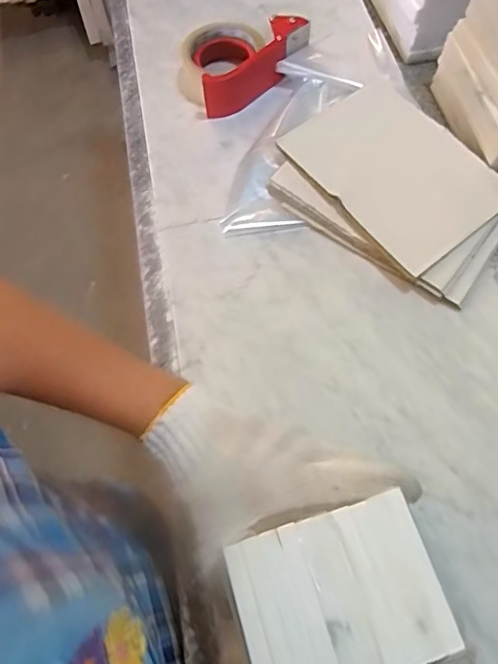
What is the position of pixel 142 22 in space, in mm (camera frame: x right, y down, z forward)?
(-148, -427, 706)

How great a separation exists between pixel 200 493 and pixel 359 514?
0.328 ft

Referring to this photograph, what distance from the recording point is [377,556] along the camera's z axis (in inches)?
12.08

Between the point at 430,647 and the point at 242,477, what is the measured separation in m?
0.127

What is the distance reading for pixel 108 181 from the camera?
5.810 feet

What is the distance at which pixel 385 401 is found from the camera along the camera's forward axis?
19.06 inches

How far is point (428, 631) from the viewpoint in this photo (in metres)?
0.297

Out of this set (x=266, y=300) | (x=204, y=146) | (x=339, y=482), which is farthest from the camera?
(x=204, y=146)

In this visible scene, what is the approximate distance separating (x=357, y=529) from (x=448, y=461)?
0.613ft

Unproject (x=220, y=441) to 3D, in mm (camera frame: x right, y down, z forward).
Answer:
(-18, 66, 361)

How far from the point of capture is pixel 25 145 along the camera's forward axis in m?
1.786

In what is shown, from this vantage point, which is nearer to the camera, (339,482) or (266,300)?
(339,482)

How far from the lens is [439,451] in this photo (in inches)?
18.42

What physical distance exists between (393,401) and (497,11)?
1.241ft

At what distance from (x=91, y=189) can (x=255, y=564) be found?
1.683m

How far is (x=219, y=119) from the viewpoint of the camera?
1.970ft

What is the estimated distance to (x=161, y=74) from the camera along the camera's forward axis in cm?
63.5

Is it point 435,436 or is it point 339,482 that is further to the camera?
point 435,436

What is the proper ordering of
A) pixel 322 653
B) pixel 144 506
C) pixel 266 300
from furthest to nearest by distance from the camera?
pixel 144 506, pixel 266 300, pixel 322 653

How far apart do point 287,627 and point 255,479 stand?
0.080 meters

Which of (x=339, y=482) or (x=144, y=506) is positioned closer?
(x=339, y=482)

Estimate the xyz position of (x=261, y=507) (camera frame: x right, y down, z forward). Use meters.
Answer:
(0.008, 0.101, 0.350)

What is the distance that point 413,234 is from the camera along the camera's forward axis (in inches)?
20.54
